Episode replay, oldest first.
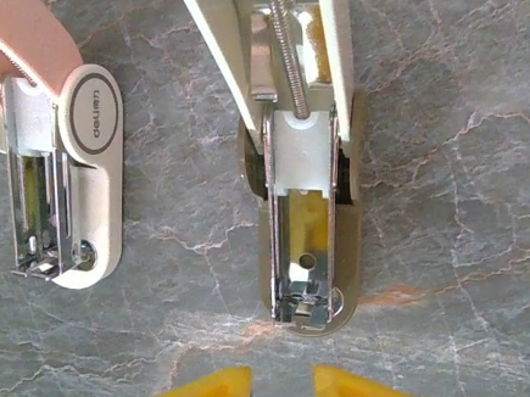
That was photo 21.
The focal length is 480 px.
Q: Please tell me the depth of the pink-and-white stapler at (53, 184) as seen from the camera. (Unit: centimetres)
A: 13.0
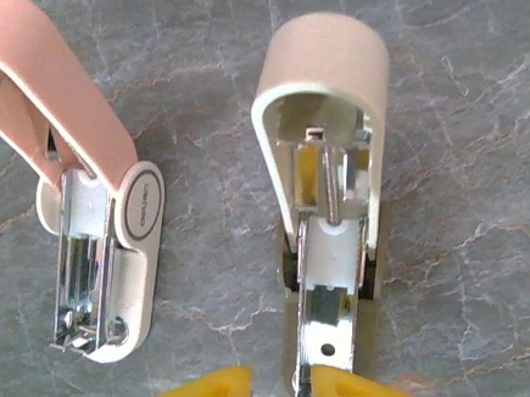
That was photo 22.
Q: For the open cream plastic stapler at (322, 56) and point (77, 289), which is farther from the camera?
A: point (77, 289)
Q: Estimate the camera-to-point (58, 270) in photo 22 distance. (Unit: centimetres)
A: 14.1
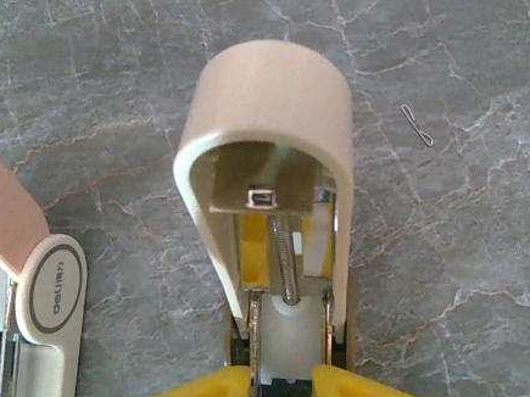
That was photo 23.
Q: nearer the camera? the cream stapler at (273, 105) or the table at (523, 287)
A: cream stapler
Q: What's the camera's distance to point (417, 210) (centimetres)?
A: 11.7
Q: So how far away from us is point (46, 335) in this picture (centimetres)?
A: 11.1
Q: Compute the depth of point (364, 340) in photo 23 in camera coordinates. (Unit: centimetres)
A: 11.6
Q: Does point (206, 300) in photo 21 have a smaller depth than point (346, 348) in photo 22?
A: No
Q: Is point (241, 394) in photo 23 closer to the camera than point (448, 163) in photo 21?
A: Yes
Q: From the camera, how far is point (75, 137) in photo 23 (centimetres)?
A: 13.1
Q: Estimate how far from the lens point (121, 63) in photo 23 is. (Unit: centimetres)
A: 13.0
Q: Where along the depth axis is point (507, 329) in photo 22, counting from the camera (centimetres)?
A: 13.1
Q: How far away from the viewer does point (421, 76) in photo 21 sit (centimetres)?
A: 11.8
